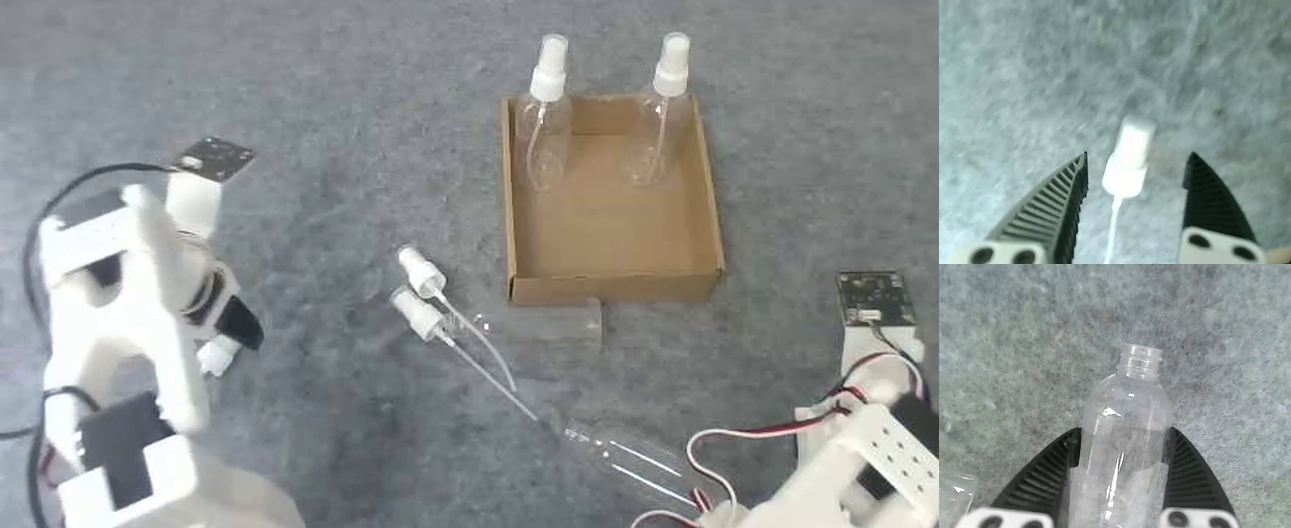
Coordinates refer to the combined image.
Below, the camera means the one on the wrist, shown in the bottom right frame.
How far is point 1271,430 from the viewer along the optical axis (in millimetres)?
172

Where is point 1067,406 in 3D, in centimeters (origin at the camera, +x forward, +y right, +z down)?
(14.5, -2.7, 0.7)

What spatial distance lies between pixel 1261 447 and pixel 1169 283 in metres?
0.127

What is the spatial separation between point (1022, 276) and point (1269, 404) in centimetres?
16.7

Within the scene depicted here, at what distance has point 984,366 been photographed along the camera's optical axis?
0.133m

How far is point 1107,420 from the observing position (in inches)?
5.36

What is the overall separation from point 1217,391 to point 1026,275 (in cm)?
12.7

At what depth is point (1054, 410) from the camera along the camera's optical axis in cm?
14.5

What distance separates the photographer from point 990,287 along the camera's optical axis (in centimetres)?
12.4

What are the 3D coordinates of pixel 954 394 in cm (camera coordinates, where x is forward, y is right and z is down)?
(13.4, -8.5, 0.0)

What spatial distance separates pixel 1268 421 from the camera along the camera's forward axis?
0.170 m

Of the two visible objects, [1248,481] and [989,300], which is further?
[1248,481]

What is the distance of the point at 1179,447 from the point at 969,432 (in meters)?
0.114

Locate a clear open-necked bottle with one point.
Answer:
(1123, 402)

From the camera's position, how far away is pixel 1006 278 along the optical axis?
124 mm

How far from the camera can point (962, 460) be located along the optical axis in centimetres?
14.4

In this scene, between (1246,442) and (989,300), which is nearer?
(989,300)
